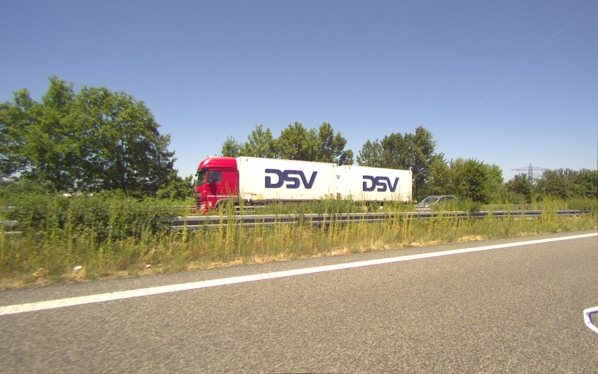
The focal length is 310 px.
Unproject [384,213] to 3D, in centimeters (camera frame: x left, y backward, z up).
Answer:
(-277, -1020, -76)

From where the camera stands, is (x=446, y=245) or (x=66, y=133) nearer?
(x=446, y=245)

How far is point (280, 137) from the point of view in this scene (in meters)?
36.7

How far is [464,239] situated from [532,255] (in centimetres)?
241

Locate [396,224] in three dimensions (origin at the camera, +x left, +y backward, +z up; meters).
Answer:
(-3.14, -10.13, -1.11)

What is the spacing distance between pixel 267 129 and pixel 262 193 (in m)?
15.1

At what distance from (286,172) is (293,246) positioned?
14578 millimetres

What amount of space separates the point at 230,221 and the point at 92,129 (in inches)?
939

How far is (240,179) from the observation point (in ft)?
65.8

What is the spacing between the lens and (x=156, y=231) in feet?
21.9

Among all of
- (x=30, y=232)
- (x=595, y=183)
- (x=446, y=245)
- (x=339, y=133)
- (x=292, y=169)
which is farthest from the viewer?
(x=595, y=183)

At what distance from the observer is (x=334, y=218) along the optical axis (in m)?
8.86

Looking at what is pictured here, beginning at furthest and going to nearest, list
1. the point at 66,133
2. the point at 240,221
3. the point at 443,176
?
1. the point at 443,176
2. the point at 66,133
3. the point at 240,221

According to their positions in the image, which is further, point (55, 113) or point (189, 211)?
point (55, 113)

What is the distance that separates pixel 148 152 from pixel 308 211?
24434 mm

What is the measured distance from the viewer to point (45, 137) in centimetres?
2240

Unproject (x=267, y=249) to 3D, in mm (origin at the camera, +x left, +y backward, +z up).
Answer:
(777, -6986, -1314)

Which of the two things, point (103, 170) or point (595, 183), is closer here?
point (103, 170)

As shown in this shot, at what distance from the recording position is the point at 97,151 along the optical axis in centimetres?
2735

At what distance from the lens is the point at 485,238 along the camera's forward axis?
33.1 ft

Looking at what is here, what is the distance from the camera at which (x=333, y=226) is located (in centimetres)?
894

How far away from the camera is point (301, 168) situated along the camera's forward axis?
22348 mm

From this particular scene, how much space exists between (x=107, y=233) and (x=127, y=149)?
24310mm
